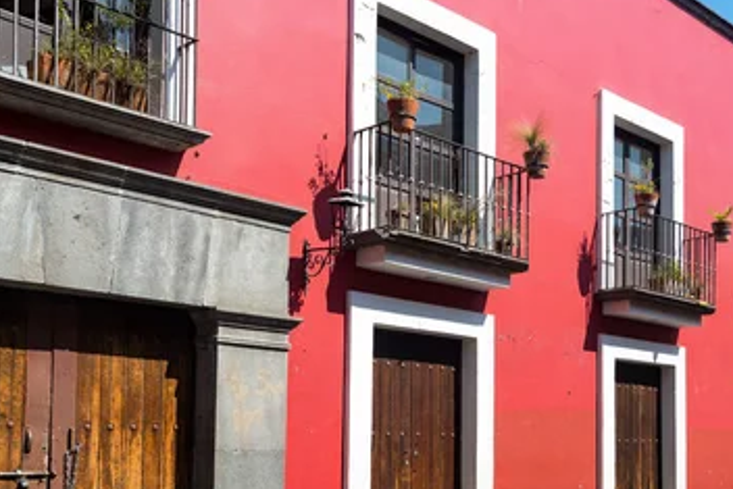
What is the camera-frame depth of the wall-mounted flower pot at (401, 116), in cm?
815.6
